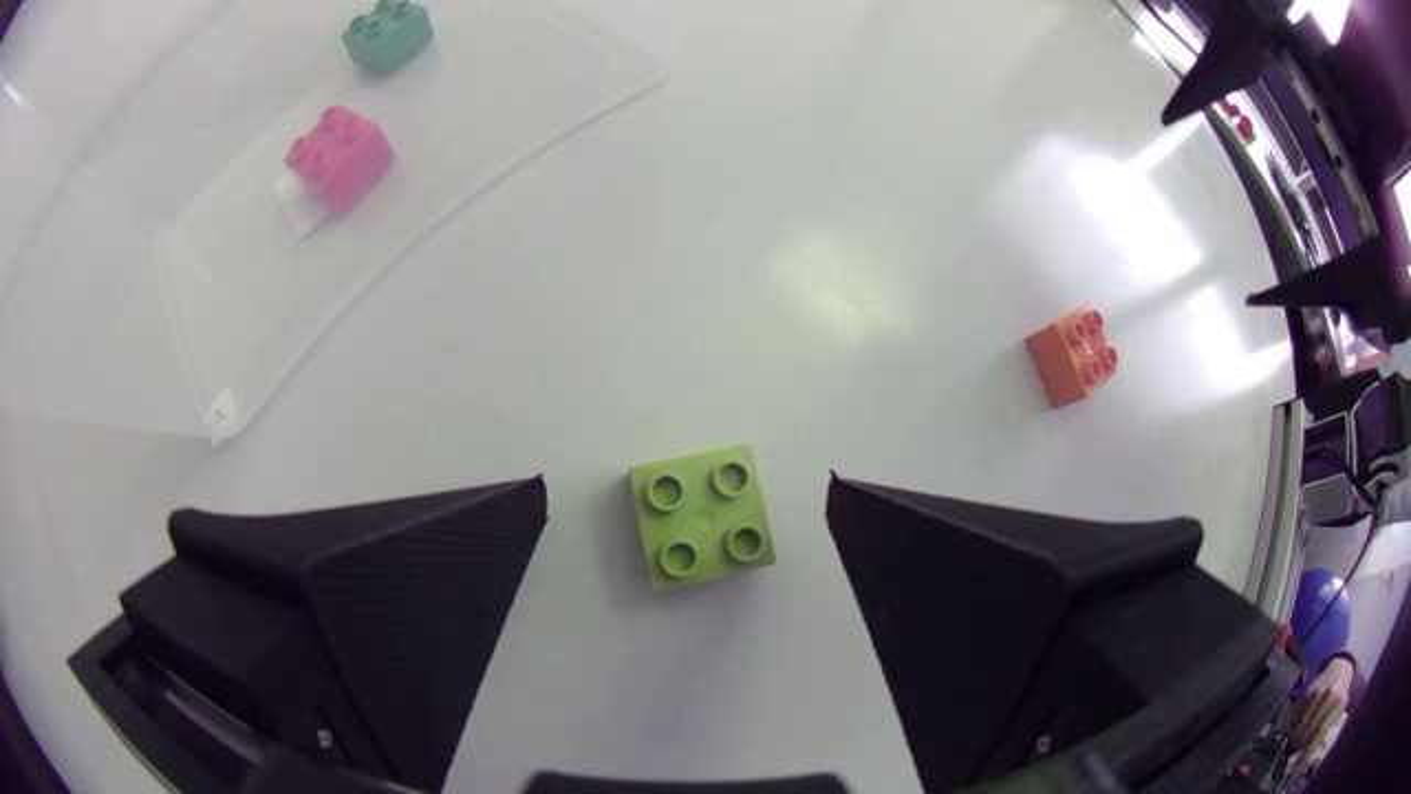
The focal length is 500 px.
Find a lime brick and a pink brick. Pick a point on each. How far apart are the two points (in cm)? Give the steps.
Lime brick: at (704, 514), depth ~ 11.6 cm
Pink brick: at (338, 153), depth ~ 13.3 cm
Gap across the image ~ 16.6 cm
Depth gap = 13.3 - 11.6 = 1.7 cm
Distance = sqrt(gap across the image**2 + depth gap**2) = sqrt(16.6**2 + 1.7**2) = 16.7 cm
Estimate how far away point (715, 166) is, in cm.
17.0
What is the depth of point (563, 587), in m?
0.124
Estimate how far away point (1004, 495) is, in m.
0.146
